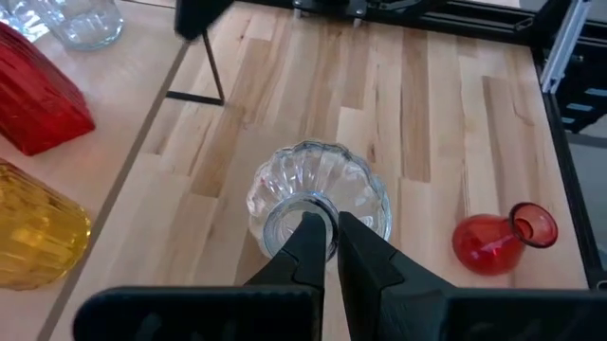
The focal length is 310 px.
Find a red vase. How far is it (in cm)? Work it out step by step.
Pixel: (491, 237)
Opposite edges: (455, 253), (556, 226)
Size in the image = √((556 − 455)² + (253 − 226)²) = 105 px
Actual size ≈ 10.2 cm
Depth = focal length × actual size ÷ size in the image = 310 × 10.2 ÷ 105 = 30.1 cm
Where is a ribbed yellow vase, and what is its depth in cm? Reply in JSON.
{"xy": [45, 222], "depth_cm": 17.0}
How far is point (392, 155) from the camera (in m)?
0.425
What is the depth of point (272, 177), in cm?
14.9
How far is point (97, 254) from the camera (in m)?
0.344
